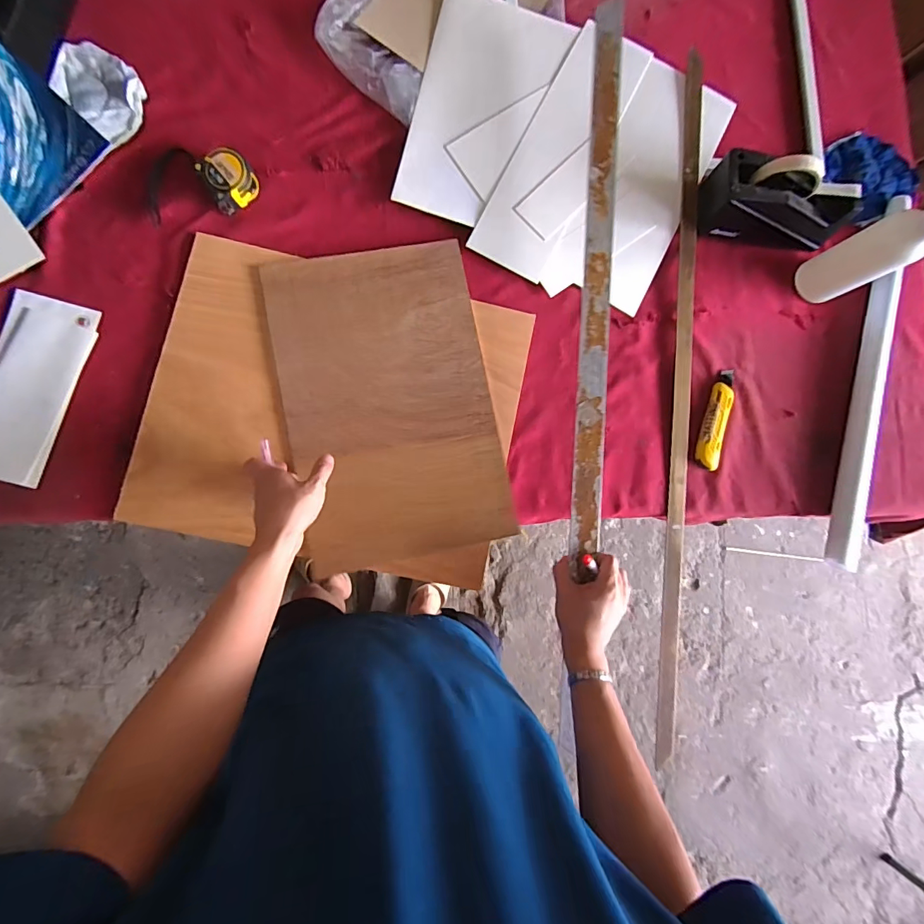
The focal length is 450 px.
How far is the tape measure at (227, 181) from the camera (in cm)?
61.2
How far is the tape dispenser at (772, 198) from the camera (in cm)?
65.4
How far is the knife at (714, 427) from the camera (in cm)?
66.2
